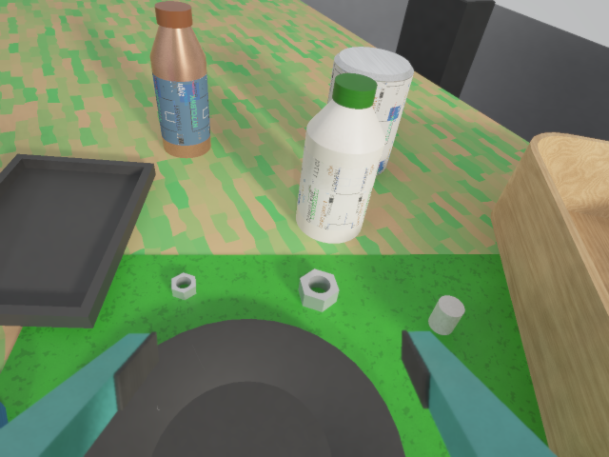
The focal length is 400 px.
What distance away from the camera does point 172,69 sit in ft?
1.149

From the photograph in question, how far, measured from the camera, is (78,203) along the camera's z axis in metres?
0.340

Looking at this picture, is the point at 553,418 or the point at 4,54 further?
the point at 4,54

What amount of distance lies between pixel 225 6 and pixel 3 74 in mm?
462

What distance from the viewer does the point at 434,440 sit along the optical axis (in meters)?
0.232

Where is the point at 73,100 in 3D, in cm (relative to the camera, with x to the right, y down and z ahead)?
(-27.2, -15.1, 47.4)

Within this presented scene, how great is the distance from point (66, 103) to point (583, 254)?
0.525 meters

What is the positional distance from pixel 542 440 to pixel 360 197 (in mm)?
195

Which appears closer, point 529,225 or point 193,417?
point 193,417

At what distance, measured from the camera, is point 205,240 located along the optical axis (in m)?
0.330

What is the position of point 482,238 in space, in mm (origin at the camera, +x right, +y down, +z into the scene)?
(164, 9, 369)

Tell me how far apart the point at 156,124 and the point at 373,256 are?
0.956ft

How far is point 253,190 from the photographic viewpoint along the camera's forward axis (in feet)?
1.263

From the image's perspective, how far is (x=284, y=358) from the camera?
0.248 meters

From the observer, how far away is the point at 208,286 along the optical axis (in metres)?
0.295

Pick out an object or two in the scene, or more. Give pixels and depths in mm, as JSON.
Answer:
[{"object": "nut", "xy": [320, 283], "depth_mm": 301}, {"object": "tray", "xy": [65, 235], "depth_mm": 312}, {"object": "cap", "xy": [446, 315], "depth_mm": 272}, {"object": "bottle", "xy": [340, 162], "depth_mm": 288}]

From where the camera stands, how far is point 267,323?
25.9cm

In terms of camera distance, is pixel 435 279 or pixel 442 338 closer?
pixel 442 338
